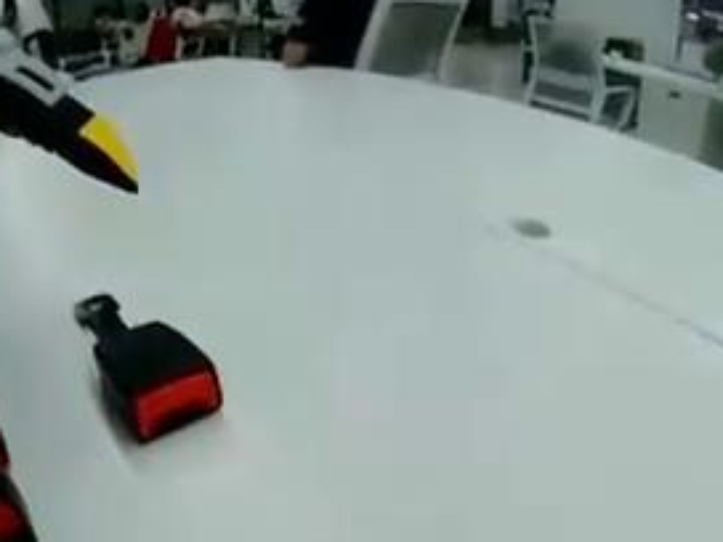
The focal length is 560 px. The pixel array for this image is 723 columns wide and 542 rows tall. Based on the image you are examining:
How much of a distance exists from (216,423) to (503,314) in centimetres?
20.8

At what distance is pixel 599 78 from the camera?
2600 mm

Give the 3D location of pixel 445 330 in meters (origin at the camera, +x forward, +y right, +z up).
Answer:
(0.357, 0.054, -0.037)

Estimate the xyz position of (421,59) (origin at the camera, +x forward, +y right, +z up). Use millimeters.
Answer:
(1624, 193, 645)

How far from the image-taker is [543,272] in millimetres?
439

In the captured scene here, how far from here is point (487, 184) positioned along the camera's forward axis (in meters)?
0.63

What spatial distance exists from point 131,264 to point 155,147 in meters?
0.39

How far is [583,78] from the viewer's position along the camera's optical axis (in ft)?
8.69

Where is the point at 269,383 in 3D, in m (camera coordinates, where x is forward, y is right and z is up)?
(0.302, -0.050, -0.062)

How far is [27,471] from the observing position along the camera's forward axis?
0.750 feet

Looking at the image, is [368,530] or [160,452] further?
[160,452]

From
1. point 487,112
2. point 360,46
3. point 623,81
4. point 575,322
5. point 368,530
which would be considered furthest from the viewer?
point 623,81

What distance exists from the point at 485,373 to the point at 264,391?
12.7 centimetres

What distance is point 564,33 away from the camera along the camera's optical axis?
9.165 ft

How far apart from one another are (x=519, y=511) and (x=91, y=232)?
44.2 centimetres

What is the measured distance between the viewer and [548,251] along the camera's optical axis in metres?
0.48

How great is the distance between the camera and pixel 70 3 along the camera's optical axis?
5309mm

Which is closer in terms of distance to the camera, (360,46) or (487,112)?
(487,112)

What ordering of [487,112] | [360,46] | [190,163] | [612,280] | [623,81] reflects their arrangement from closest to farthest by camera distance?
[612,280] → [190,163] → [487,112] → [360,46] → [623,81]

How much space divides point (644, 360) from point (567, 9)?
489.1cm

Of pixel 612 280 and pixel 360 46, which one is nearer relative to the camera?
pixel 612 280

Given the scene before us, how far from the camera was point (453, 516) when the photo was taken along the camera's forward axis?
0.23 m

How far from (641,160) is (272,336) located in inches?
29.18
